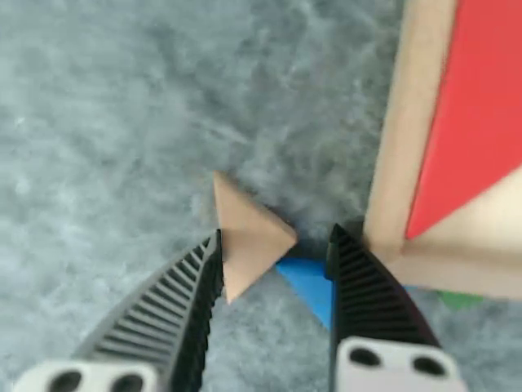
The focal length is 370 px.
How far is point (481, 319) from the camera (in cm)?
14.1
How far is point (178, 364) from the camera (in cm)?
7.6
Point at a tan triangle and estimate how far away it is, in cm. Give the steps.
Location: (249, 241)
Edges: (223, 237), (292, 229)
Size in pixels = √((292 − 223)² + (237 − 229)²) = 69 px
Real size ≈ 2.3 cm
Distance = focal length × real size / size in pixels = 370 × 2.3 / 69 = 12.3 cm
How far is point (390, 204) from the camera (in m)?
0.113
